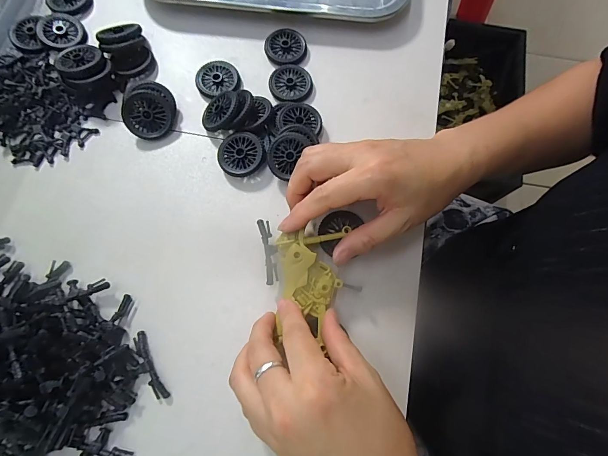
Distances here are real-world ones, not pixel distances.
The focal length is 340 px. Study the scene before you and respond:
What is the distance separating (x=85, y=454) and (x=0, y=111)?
0.280 m

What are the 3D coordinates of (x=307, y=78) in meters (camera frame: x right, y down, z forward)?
(0.004, -0.134, 0.312)

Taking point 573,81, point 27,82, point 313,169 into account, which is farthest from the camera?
point 27,82

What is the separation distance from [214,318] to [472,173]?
0.220 metres

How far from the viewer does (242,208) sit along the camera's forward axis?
0.283 m

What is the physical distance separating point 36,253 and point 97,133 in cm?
10.8

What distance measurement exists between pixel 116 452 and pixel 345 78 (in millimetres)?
342

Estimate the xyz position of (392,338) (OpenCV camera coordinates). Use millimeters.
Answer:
(66, 83, 249)

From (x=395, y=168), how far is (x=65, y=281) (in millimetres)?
251

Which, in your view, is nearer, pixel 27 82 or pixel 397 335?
pixel 397 335

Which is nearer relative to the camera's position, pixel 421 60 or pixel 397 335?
pixel 397 335

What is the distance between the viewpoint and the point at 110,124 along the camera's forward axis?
0.307 metres

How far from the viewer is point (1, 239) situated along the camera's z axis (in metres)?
0.275

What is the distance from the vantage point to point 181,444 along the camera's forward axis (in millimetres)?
233

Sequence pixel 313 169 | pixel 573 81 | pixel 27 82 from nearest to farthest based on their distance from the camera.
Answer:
pixel 313 169 < pixel 573 81 < pixel 27 82

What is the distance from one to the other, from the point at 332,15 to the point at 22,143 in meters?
0.288

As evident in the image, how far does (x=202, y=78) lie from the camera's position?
1.024ft

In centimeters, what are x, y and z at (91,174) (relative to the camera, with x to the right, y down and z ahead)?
(-17.5, -4.3, 29.4)

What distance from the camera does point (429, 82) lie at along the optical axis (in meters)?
0.314

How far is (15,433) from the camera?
21.2cm

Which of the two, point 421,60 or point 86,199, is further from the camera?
point 421,60

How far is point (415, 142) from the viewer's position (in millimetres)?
243

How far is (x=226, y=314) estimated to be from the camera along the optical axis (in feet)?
0.853
